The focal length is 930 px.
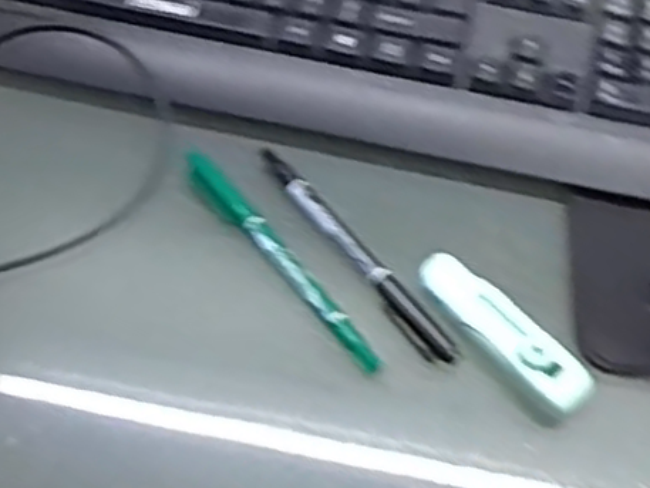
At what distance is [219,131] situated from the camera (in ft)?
1.520

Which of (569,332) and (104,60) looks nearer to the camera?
(569,332)

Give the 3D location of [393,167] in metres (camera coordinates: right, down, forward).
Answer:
(0.035, -0.039, 0.468)

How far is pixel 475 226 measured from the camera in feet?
1.462

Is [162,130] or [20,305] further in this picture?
[162,130]

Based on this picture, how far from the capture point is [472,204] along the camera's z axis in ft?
1.497

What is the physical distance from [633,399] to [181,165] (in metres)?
0.235

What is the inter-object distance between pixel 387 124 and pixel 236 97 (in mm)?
77

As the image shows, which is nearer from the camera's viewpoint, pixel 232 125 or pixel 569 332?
pixel 569 332

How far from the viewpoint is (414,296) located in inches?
16.30

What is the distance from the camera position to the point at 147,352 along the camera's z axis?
404 millimetres

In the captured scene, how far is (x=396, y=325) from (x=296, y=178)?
3.54 inches

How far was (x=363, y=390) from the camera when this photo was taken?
40.2cm

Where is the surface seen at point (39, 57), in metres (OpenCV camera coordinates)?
(-0.145, -0.095, 0.476)

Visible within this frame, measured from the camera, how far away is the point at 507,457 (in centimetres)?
39.4

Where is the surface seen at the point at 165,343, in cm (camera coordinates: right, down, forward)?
(-6.9, 4.3, 40.6)

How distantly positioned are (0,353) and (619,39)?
13.10 inches

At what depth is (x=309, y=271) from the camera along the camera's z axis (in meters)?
0.421

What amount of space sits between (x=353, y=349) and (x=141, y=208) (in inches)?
4.80

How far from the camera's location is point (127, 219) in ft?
1.435

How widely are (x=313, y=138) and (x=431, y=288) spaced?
0.108 metres
